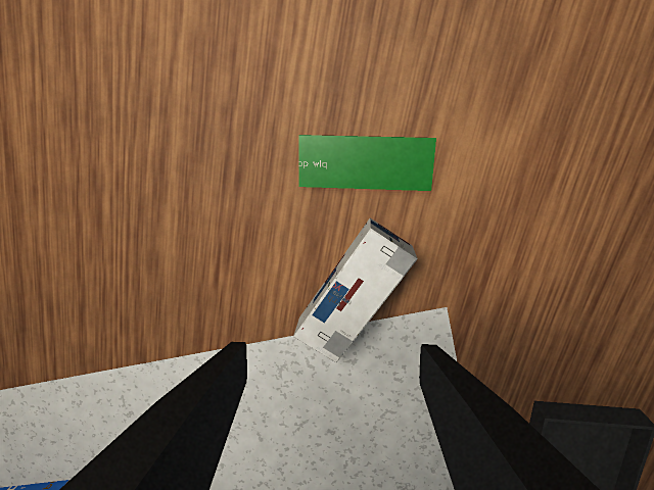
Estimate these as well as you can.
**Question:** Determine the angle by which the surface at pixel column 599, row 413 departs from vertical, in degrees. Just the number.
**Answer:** 0

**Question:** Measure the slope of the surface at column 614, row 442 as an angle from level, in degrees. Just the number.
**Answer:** 0

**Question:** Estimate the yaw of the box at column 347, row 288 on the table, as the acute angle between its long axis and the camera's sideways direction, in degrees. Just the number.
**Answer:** 57

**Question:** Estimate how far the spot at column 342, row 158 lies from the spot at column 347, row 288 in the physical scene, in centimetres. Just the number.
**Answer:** 7

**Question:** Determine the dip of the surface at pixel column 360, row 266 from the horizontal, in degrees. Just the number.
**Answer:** 0

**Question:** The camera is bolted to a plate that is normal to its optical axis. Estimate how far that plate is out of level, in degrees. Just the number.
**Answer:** 18

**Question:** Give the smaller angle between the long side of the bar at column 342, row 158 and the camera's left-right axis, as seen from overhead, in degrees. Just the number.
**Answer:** 1

